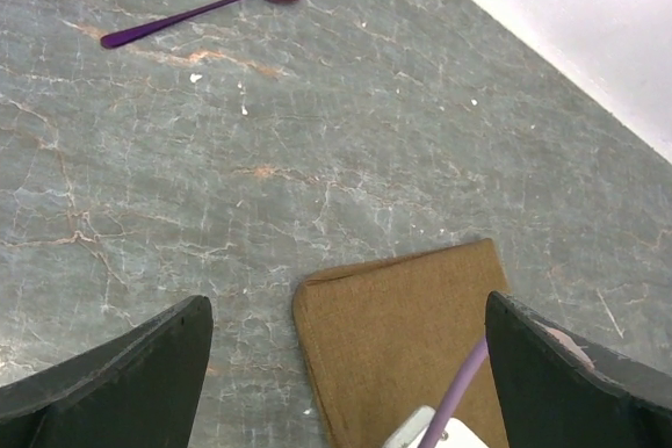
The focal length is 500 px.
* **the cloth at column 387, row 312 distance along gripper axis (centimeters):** 16.0
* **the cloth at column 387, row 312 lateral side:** right
